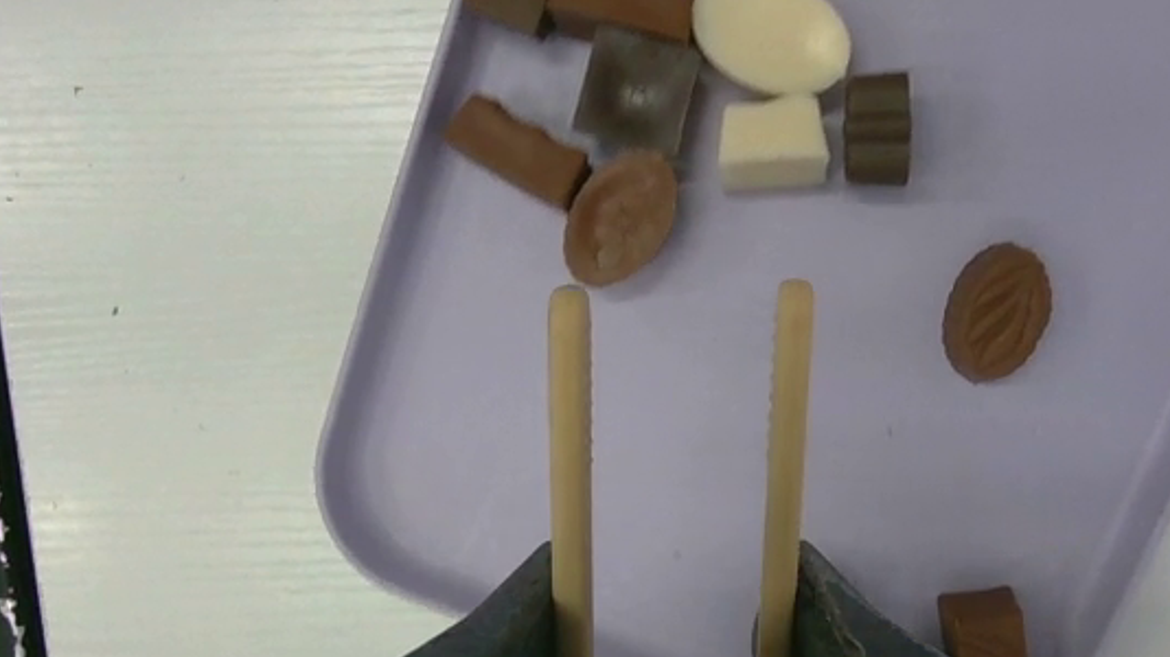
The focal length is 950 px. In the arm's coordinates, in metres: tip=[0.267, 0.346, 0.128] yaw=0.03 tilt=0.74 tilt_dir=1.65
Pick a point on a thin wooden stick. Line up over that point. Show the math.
Thin wooden stick: at (570, 338)
Going straight down, the gripper lands at: (699, 451)
Gap right in the image ≈ -0.010 m
Gap up in the image ≈ 0.036 m
Image right, in the arm's axes = (cos(yaw), sin(yaw)) = (cos(0.03), sin(0.03)) = (1.000, 0.030)
Image up, in the arm's axes = (-sin(yaw), cos(yaw)) = (-0.030, 1.000)
Move = gap right · image right + gap up · image up = -0.010 · (1.000, 0.030) + 0.036 · (-0.030, 1.000) = (-0.011, 0.036) m
Target = tip + move = (0.267, 0.346) + (-0.011, 0.036) = (0.256, 0.382) m
Length of the move = √((-0.011)² + 0.036²) = 0.038 m
Lined up to begin with (within 0.02 m)? 0.038 ≥ 0.02, so no
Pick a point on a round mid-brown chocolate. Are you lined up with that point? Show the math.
Round mid-brown chocolate: at (995, 318)
Going straight down, the gripper lands at: (699, 451)
Gap right in the image ≈ 0.075 m
Gap up in the image ≈ 0.037 m
Image right, in the arm's axes = (cos(yaw), sin(yaw)) = (cos(0.03), sin(0.03)) = (1.000, 0.030)
Image up, in the arm's axes = (-sin(yaw), cos(yaw)) = (-0.030, 1.000)
Move = gap right · image right + gap up · image up = 0.075 · (1.000, 0.030) + 0.037 · (-0.030, 1.000) = (0.074, 0.039) m
Target = tip + move = (0.267, 0.346) + (0.074, 0.039) = (0.341, 0.385) m
Length of the move = √(0.074² + 0.039²) = 0.084 m
Lined up (within 0.02 m)? 0.084 ≥ 0.02, so no
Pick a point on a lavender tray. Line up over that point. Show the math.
Lavender tray: at (1144, 60)
Going straight down, the gripper lands at: (699, 451)
Gap right in the image ≈ 0.113 m
Gap up in the image ≈ 0.102 m
Image right, in the arm's axes = (cos(yaw), sin(yaw)) = (cos(0.03), sin(0.03)) = (1.000, 0.030)
Image up, in the arm's axes = (-sin(yaw), cos(yaw)) = (-0.030, 1.000)
Move = gap right · image right + gap up · image up = 0.113 · (1.000, 0.030) + 0.102 · (-0.030, 1.000) = (0.110, 0.105) m
Target = tip + move = (0.267, 0.346) + (0.110, 0.105) = (0.377, 0.451) m
Length of the move = √(0.110² + 0.105²) = 0.152 m
Lined up to begin with (within 0.02 m)? 0.152 ≥ 0.02, so no
